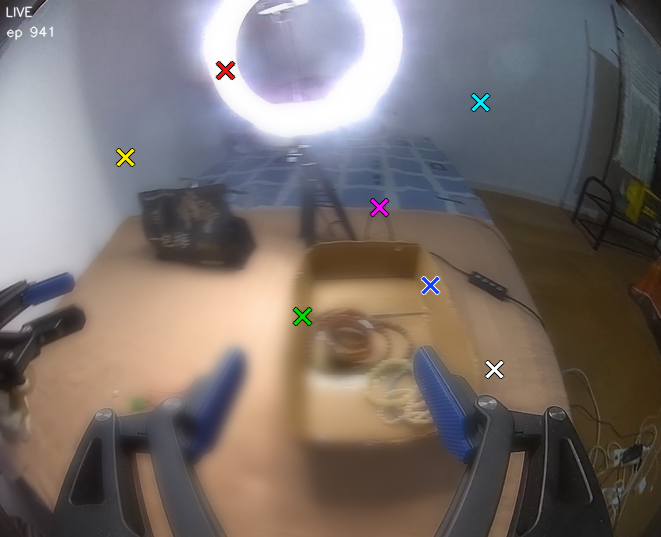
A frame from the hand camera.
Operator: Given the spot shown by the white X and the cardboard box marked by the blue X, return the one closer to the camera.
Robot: spot shown by the white X
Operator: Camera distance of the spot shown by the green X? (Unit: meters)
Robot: 0.310
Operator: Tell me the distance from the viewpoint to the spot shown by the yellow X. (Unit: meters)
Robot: 0.567
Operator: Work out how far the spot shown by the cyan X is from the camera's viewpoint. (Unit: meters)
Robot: 1.156
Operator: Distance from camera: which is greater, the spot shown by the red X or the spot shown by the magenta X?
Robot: spot shown by the magenta X
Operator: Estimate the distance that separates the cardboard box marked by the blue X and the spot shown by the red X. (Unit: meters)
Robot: 0.419
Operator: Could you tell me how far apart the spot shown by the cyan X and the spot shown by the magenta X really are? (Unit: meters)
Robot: 1.281
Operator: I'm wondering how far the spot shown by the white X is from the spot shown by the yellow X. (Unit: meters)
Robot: 0.985
